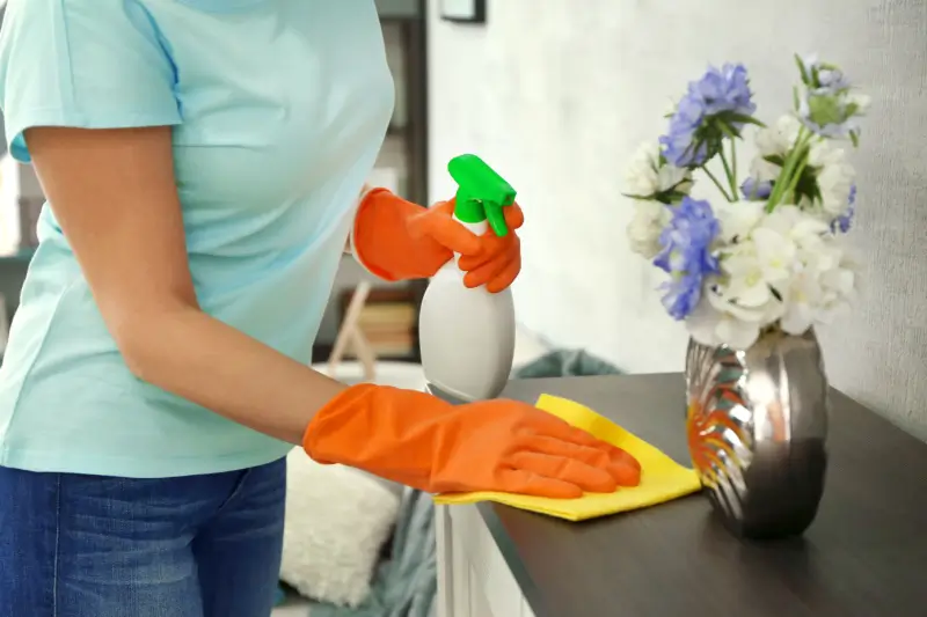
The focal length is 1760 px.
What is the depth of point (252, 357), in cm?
149.4
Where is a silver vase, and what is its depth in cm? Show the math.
Location: (760, 431)
Edge pixels: (753, 345), (769, 537)
Apparent span = √((769 − 753)² + (537 − 345)²) = 193 px
True span ≈ 15.3 cm
Distance from the camera = focal length × true span ÷ apparent span = 1760 × 15.3 ÷ 193 = 139.5 cm
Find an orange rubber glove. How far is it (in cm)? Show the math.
Location: (465, 445)
Edge pixels: (309, 424), (639, 470)
Apparent span = √((639 − 309)² + (470 − 424)²) = 333 px
True span ≈ 28.2 cm
Distance from the camera = focal length × true span ÷ apparent span = 1760 × 28.2 ÷ 333 = 149.0 cm
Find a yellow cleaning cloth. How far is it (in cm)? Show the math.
Location: (599, 504)
Edge pixels: (435, 499), (694, 471)
Apparent span = √((694 − 435)² + (499 − 471)²) = 261 px
True span ≈ 22.5 cm
Distance from the camera = focal length × true span ÷ apparent span = 1760 × 22.5 ÷ 261 = 151.7 cm
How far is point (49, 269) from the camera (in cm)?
162.4
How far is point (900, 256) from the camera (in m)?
1.678
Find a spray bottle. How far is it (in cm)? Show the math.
Location: (462, 309)
Edge pixels: (462, 399), (479, 159)
Apparent span = √((479 − 462)² + (399 − 159)²) = 241 px
True span ≈ 24.9 cm
Distance from the camera = focal length × true span ÷ apparent span = 1760 × 24.9 ÷ 241 = 181.8 cm
